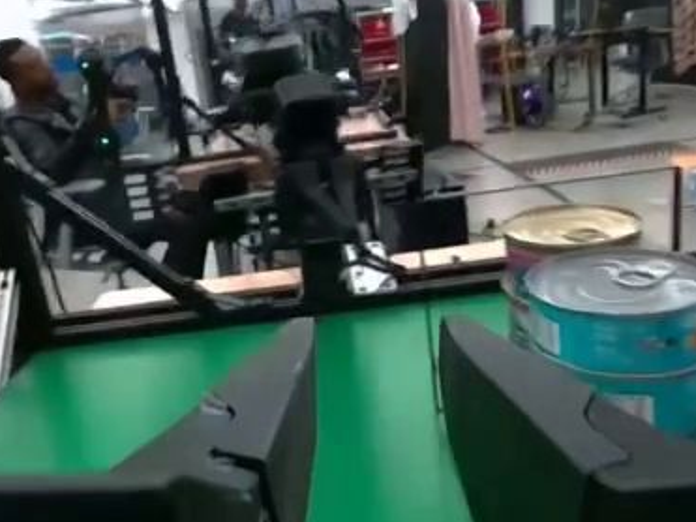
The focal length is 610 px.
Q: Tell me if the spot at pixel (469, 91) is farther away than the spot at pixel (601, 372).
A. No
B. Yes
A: B
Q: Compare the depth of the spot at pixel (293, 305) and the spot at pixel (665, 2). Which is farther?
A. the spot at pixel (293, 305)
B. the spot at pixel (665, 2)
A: B
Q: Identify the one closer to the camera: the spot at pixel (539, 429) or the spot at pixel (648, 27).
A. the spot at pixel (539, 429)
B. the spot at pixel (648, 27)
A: A
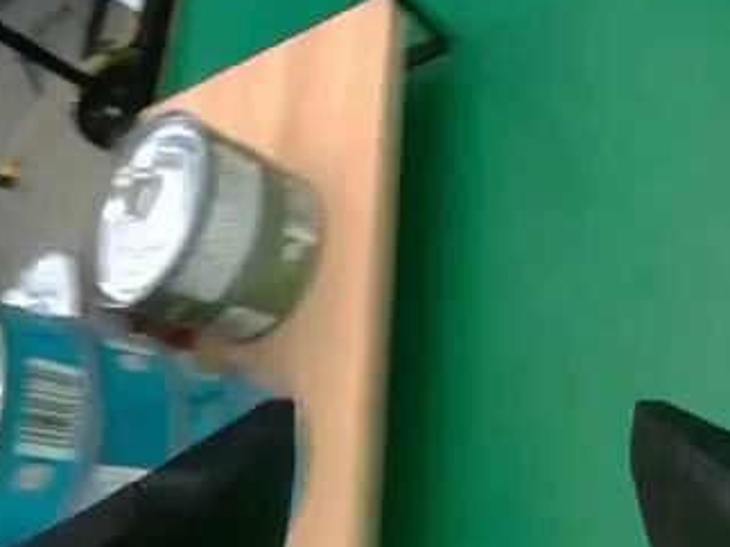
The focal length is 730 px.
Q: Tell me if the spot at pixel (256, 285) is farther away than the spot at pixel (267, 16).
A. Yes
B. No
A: B
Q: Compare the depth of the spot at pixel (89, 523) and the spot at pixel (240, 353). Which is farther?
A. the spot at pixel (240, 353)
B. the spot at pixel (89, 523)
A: A
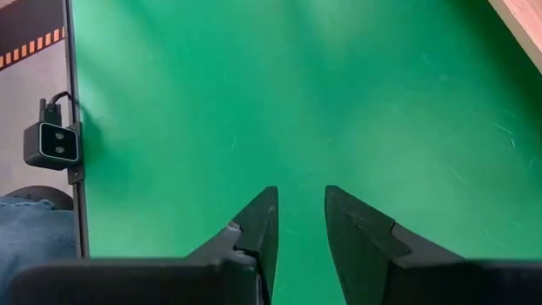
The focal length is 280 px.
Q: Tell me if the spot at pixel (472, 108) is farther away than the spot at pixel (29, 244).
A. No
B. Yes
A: A
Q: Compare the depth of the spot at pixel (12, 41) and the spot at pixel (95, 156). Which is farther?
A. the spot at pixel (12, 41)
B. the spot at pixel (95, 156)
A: A
